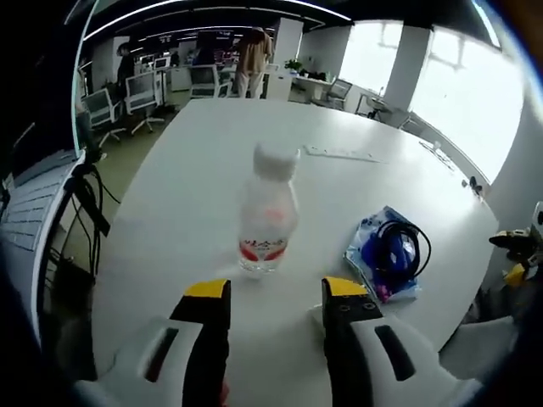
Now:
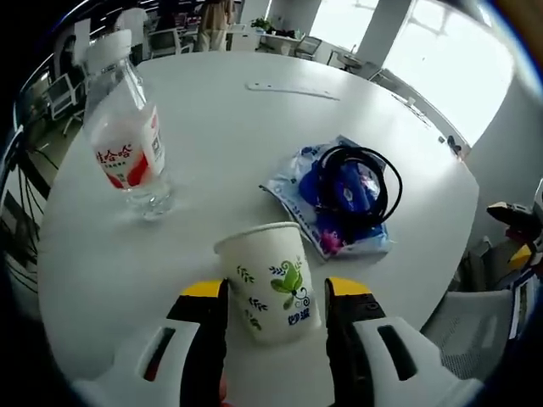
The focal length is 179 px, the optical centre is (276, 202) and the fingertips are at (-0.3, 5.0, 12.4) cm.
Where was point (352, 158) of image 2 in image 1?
[399, 230]
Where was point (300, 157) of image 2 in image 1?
[361, 228]
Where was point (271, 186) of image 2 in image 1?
[349, 256]
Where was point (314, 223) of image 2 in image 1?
[371, 280]
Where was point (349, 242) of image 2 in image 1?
[394, 292]
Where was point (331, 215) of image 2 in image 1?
[381, 274]
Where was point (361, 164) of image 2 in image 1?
[403, 234]
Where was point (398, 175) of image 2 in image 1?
[427, 240]
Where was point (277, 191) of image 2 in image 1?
[352, 259]
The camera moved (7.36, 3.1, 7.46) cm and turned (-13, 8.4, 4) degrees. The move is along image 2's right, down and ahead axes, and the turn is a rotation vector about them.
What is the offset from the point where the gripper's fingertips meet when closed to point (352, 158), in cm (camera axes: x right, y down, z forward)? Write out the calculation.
Match in image 1: (399, 230)
Lens distortion: too large to triangulate
Estimated depth ≈ 20.9 cm
Right of the camera ≈ 9.6 cm
Down from the camera ≈ -5.6 cm
Offset = (right, down, depth) - fingertips = (9.6, -5.6, 20.9) - (-0.3, 5.0, 12.4) = (9.9, -10.6, 8.5) cm
Is that point where the fingertips would close? no
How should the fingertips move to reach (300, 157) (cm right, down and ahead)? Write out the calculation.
Match in image 1: (361, 228)
Lens distortion: too large to triangulate
Estimated depth ≈ 24.6 cm
Right of the camera ≈ 3.4 cm
Down from the camera ≈ -6.3 cm
Offset = (right, down, depth) - fingertips = (3.4, -6.3, 24.6) - (-0.3, 5.0, 12.4) = (3.7, -11.3, 12.2) cm
Is that point where the fingertips would close? no
